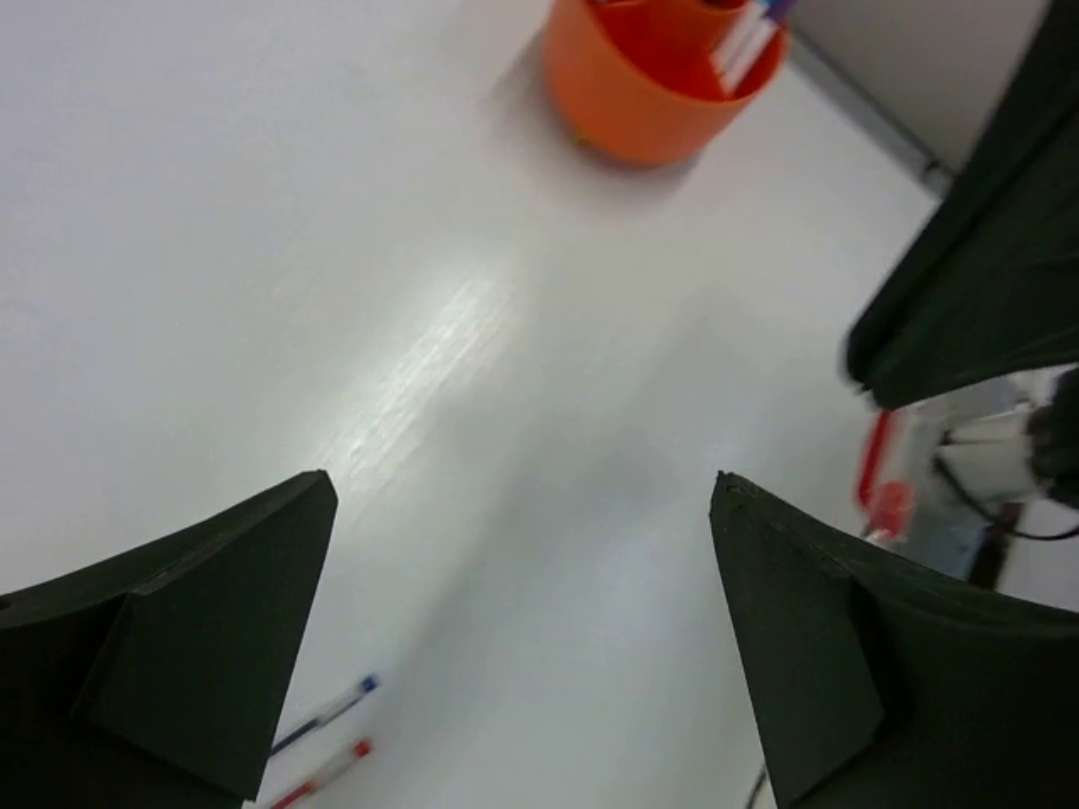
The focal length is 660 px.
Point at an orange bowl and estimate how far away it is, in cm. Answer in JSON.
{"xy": [649, 118], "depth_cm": 41.1}
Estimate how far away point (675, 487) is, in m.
0.446
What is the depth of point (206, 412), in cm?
36.2
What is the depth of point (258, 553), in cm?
11.3
